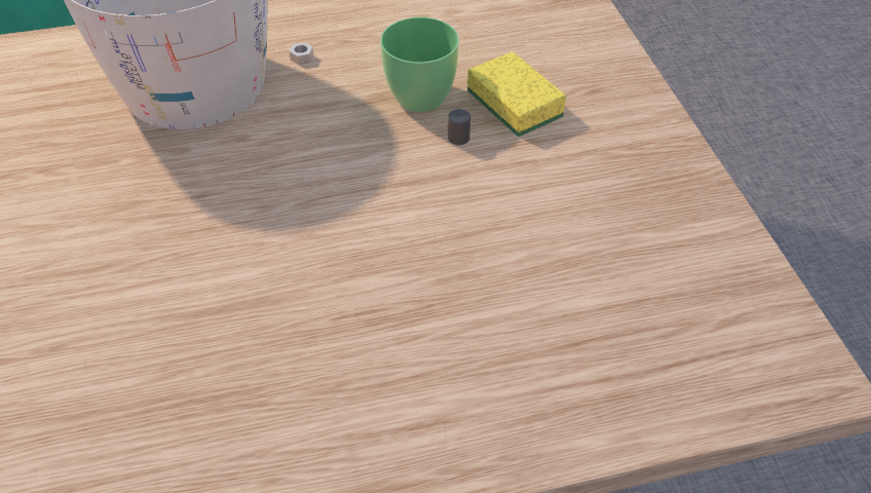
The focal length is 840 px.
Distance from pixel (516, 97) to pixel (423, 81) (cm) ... 10.6 cm
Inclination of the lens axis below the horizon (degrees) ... 49°
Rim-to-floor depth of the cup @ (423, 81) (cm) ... 7.7 cm
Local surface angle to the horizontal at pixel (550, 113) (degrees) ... 89°
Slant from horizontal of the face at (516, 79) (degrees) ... 0°
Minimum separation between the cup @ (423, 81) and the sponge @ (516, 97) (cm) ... 1.6 cm
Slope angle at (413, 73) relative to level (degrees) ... 88°
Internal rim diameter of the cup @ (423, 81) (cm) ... 8.4 cm
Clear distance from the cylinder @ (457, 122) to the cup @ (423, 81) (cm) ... 3.4 cm
